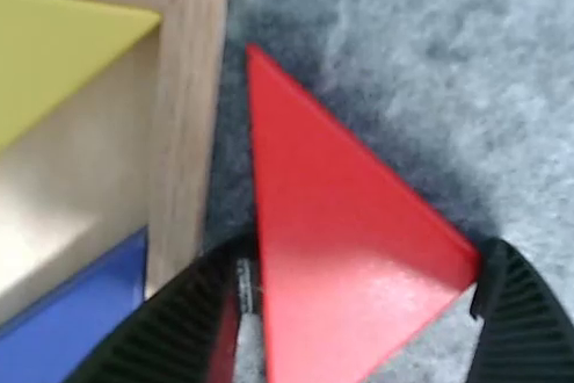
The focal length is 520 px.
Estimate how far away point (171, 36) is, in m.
0.094
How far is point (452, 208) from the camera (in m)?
0.115
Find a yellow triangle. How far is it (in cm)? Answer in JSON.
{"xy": [13, 51], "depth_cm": 9.4}
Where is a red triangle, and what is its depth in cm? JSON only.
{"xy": [363, 264], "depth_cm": 10.5}
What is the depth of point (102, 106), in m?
0.105
